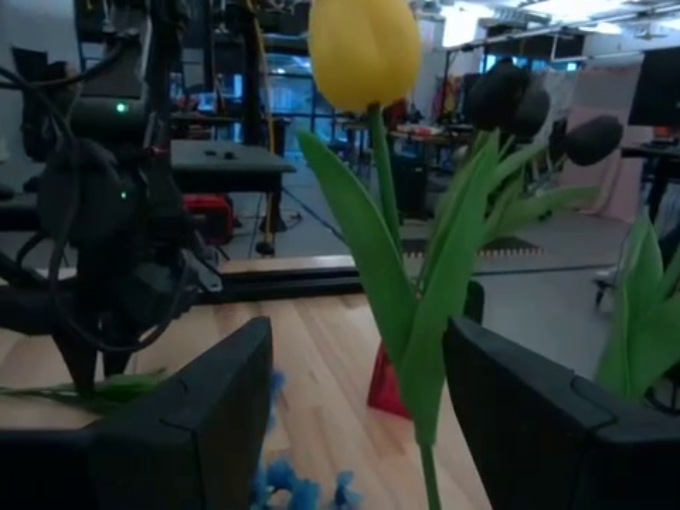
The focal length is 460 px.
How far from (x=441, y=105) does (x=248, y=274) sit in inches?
199.79

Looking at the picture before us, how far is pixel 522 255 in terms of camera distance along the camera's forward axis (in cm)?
371.4

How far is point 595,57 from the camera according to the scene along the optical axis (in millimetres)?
4712

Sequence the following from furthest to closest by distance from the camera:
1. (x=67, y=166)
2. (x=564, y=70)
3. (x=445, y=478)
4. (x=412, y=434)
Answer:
(x=564, y=70) > (x=412, y=434) > (x=445, y=478) > (x=67, y=166)

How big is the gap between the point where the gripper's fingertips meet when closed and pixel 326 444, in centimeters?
32.2

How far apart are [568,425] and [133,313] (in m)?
0.396

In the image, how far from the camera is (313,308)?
0.662 meters

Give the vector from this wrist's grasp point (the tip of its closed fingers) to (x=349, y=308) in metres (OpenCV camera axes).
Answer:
(0.007, 0.058, 0.562)

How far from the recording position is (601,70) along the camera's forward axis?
15.185 ft

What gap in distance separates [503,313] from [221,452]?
2766mm

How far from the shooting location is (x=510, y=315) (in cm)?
263.5

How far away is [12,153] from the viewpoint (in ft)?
14.968

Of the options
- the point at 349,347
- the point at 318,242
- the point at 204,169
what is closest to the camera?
the point at 349,347

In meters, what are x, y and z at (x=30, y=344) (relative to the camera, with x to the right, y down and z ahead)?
(-0.354, 0.103, 0.504)

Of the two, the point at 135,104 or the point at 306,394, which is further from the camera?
the point at 306,394

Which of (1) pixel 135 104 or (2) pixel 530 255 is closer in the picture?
(1) pixel 135 104

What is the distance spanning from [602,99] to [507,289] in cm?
285.5

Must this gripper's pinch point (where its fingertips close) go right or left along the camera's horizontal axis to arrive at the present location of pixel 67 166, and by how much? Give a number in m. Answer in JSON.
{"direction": "left", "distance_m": 0.204}

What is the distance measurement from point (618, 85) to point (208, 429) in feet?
18.019

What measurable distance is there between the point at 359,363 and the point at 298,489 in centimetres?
22.4

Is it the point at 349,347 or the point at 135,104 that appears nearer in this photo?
the point at 135,104

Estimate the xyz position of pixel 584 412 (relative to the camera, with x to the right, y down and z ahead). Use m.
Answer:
(0.033, 0.021, 0.063)

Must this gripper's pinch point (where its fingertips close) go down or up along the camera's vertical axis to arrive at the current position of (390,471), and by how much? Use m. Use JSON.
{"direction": "down", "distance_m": 0.156}

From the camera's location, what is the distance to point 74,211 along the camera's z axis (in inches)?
12.68

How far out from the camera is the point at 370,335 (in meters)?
0.595

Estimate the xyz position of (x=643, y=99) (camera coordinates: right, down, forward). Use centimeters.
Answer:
(164.5, -84.2, 254.6)

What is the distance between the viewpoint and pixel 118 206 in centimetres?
33.8
